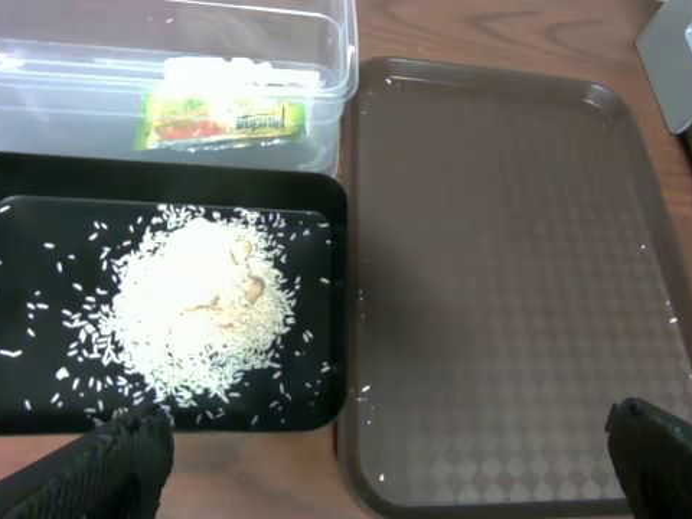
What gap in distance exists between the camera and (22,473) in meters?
0.070

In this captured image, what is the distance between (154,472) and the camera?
0.095 meters

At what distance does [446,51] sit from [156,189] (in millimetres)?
329

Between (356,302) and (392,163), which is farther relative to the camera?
(392,163)

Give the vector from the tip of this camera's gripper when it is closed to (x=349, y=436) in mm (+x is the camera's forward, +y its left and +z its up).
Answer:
(216, 5, -83)

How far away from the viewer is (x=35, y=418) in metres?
0.306

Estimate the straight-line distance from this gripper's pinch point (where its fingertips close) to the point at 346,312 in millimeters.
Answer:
238

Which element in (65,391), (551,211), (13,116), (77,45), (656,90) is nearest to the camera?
(65,391)

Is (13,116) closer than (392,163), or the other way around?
(13,116)

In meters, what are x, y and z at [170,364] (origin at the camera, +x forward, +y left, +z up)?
(0.325, 0.117, -0.070)

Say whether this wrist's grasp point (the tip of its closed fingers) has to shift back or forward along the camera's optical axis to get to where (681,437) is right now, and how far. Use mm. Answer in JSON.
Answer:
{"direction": "back", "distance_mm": 27}

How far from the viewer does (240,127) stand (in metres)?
0.399

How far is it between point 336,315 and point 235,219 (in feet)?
0.371

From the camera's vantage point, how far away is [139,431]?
0.295ft

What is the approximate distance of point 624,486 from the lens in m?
0.083

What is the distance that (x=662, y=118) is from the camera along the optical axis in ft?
1.586

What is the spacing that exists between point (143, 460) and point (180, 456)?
23.8 cm

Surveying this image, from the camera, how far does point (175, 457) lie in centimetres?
30.3

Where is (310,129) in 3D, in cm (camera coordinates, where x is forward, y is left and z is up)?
(36.8, 2.7, 10.1)

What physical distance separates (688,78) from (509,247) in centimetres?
28.6

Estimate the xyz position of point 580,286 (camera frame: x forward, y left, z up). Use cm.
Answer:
(37.8, -19.8, -2.2)

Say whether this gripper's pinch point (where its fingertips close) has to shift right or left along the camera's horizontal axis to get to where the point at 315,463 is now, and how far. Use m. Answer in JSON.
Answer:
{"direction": "left", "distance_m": 0.027}

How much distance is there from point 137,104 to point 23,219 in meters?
0.125

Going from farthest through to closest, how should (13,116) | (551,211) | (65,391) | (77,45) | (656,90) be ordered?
(656,90)
(77,45)
(551,211)
(13,116)
(65,391)

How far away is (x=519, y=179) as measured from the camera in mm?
424

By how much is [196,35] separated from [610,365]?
17.76 inches

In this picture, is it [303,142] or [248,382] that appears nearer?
[248,382]
